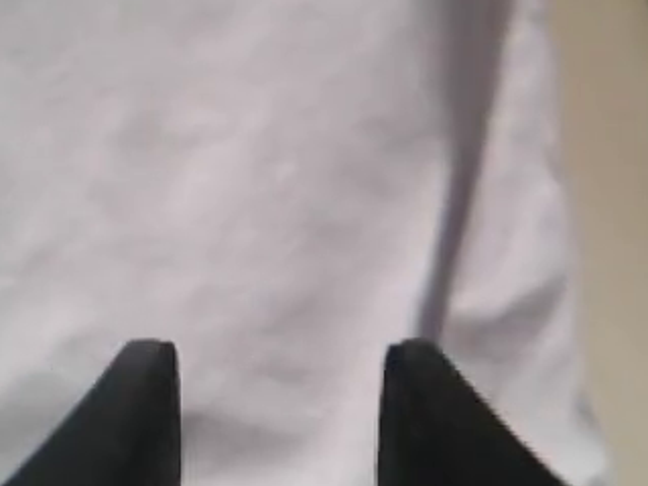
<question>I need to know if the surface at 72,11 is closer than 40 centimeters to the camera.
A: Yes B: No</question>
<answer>A</answer>
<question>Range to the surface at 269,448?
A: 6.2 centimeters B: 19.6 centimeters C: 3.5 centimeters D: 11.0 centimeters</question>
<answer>B</answer>
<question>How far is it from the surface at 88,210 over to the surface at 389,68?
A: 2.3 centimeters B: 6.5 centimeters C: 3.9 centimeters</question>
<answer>B</answer>
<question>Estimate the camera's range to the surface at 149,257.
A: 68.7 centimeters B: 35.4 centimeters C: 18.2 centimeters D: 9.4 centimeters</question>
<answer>C</answer>
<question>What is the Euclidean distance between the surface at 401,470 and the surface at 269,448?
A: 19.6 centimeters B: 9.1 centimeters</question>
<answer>B</answer>
